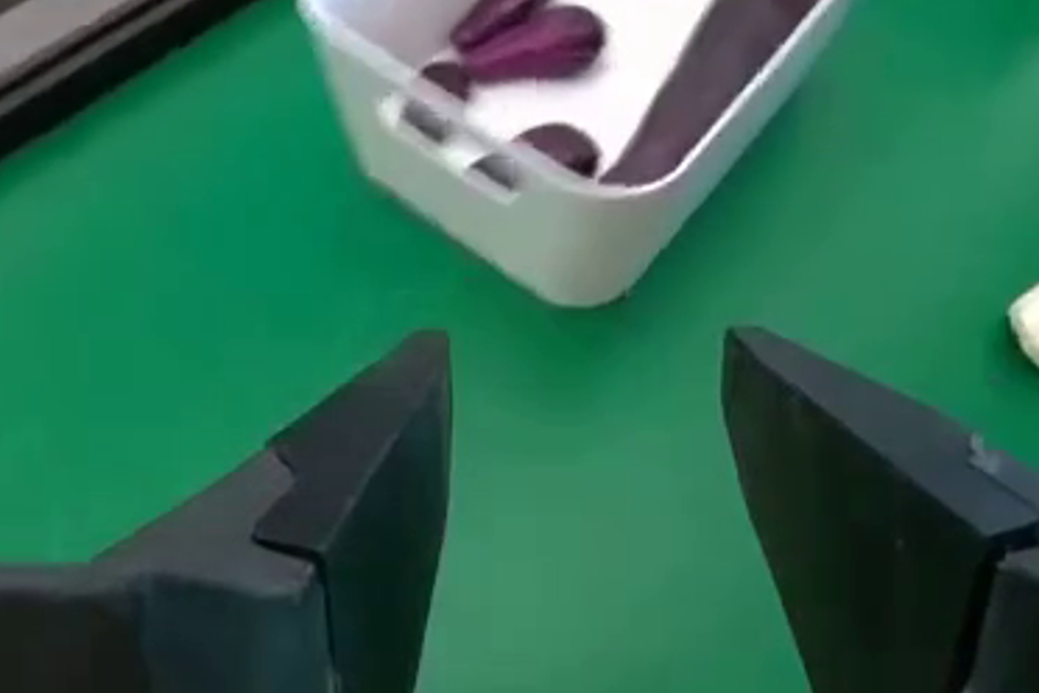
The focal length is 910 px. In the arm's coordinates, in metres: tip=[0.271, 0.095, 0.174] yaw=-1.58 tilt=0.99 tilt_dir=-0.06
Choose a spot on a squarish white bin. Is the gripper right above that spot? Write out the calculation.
Squarish white bin: pixel (604, 48)
Spot straight below the gripper: (490, 670)
Offset right in the picture ≈ 0.047 m
Offset up in the picture ≈ 0.240 m
Picture right, in the arm's axes = (cos(yaw), sin(yaw)) = (cos(-1.58), sin(-1.58)) = (-0.009, -1.000)
Picture up, in the arm's axes = (-sin(yaw), cos(yaw)) = (1.000, -0.009)
Move = offset right × picture right + offset up × picture up = 0.047 × (-0.009, -1.000) + 0.240 × (1.000, -0.009) = (0.240, -0.049) m
Target = tip + move = (0.271, 0.095) + (0.240, -0.049) = (0.511, 0.046) m
Distance to move = √(0.240² + (-0.049)²) = 0.245 m
Lined up (within 0.02 m)? 0.245 ≥ 0.02, so no
